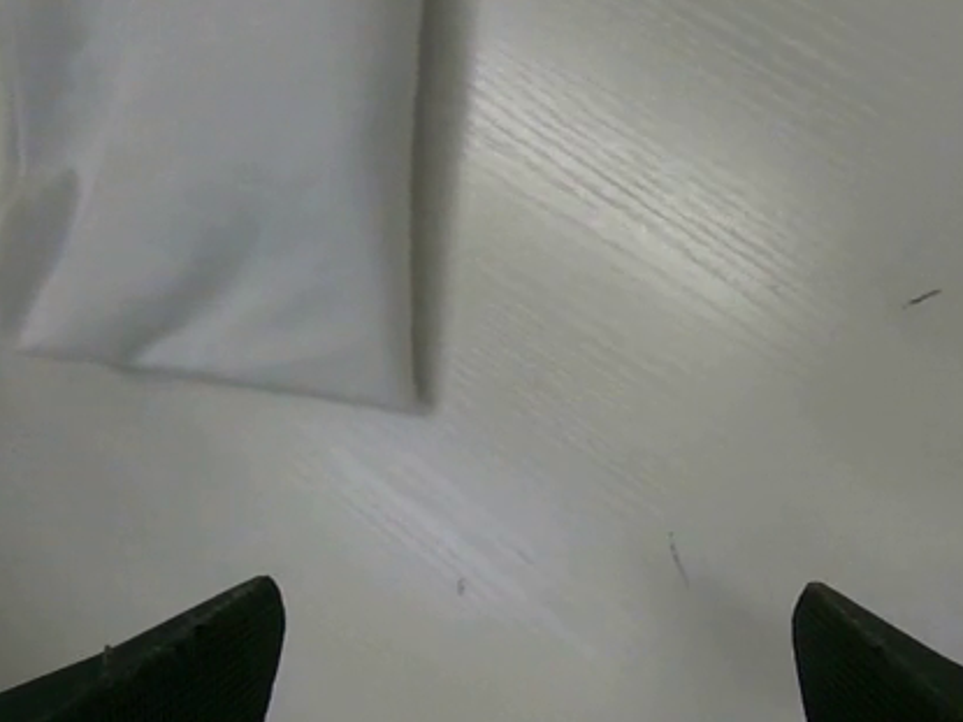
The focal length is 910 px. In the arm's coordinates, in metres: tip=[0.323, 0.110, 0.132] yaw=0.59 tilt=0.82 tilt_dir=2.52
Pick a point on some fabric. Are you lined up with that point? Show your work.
Fabric: pixel (212, 89)
Spot straight below the gripper: (698, 504)
Error right in the image ≈ -0.145 m
Error up in the image ≈ 0.123 m
Image right, in the arm's axes = (cos(yaw), sin(yaw)) = (cos(0.59), sin(0.59)) = (0.831, 0.556)
Image up, in the arm's axes = (-sin(yaw), cos(yaw)) = (-0.556, 0.831)
Move = error right · image right + error up · image up = -0.145 · (0.831, 0.556) + 0.123 · (-0.556, 0.831) = (-0.189, 0.022) m
Goal = tip + move = (0.323, 0.110) + (-0.189, 0.022) = (0.134, 0.132) m
Length of the move = √((-0.189)² + 0.022²) = 0.190 m
Lined up (within 0.02 m)? 0.190 ≥ 0.02, so no
